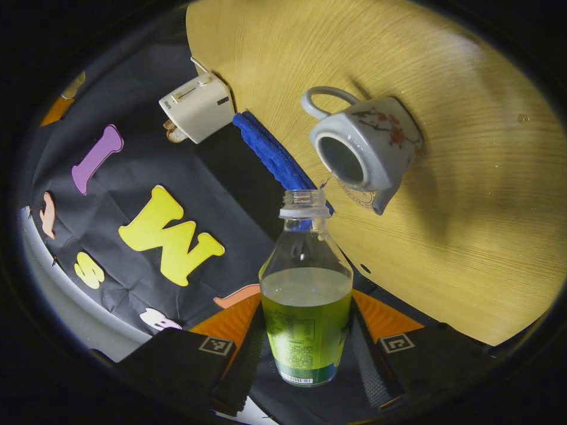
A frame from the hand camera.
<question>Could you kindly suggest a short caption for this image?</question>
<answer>Gripper holding a bottle near a teapot</answer>
<question>Answer this for the image: point x=421, y=164 closer to the camera than point x=146, y=182?</question>
<answer>yes</answer>
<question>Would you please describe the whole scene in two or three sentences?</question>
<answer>Through a round, wide-angle view, a black and orange gripper holds an uncapped plastic bottle containing greenish liquid. A white teapot with a reddish floral pattern rests on a light wooden surface, with a long blue item lying beside it. On the black covering to the left are colourful letter shapes, and a small white object that looks like a toaster is near the top.</answer>
<question>For my depth test, please say which of the bottle at x=306, y=295 and point x=264, y=126 is the farther object.</question>
<answer>point x=264, y=126</answer>
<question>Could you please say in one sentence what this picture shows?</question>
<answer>A gripper holds an open clear bottle of greenish liquid near a white teapot with a floral design on a wooden surface.</answer>
<question>Is the lidless teapot at x=366, y=151 out past 30 millimeters from the camera?</question>
<answer>yes</answer>
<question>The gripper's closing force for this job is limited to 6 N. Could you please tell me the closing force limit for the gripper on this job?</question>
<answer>The closing force limit is 6 N.</answer>
